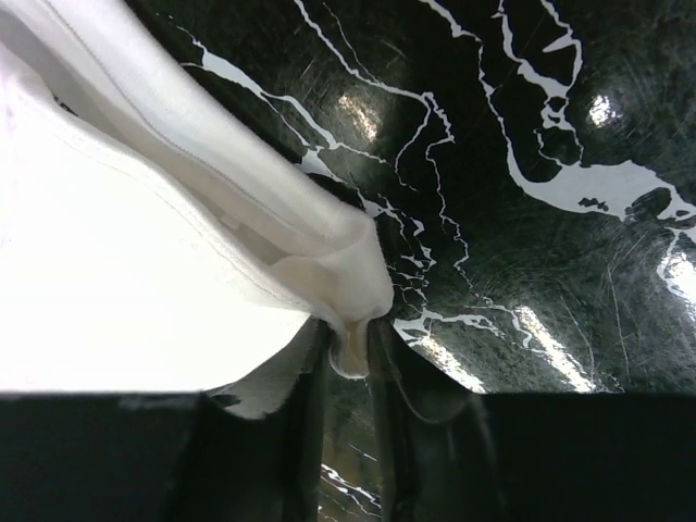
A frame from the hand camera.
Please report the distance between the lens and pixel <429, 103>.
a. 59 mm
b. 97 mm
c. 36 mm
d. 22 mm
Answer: b
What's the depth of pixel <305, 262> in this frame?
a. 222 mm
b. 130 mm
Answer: b
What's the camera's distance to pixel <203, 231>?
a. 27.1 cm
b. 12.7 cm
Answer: b
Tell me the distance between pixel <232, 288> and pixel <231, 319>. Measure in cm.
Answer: 1.7 cm
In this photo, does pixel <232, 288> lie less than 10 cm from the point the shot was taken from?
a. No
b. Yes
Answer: a
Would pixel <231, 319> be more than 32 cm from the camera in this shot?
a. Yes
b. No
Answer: b
